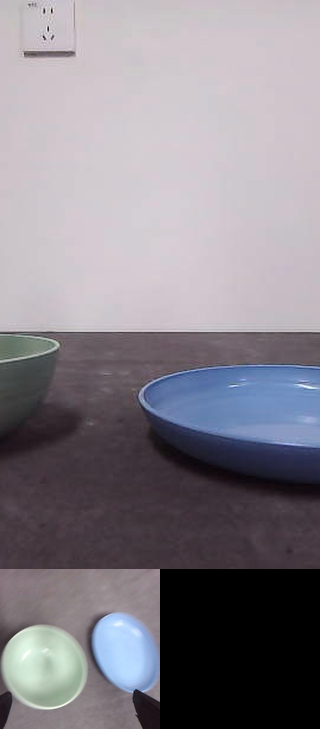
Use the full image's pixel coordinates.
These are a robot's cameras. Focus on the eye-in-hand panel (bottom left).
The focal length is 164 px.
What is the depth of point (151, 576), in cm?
59.5
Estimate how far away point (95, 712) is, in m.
0.336
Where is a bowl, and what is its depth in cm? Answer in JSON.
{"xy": [44, 667], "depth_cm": 31.9}
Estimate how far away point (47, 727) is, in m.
0.288
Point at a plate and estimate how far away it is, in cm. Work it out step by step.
Position in the image: (126, 651)
Endpoints: (106, 615), (146, 691)
Span in pixels = √((146 − 106)² + (691 − 615)²) = 86 px
True span ≈ 20.2 cm
Depth = focal length × true span / span in pixels = 164 × 20.2 / 86 = 38.5 cm
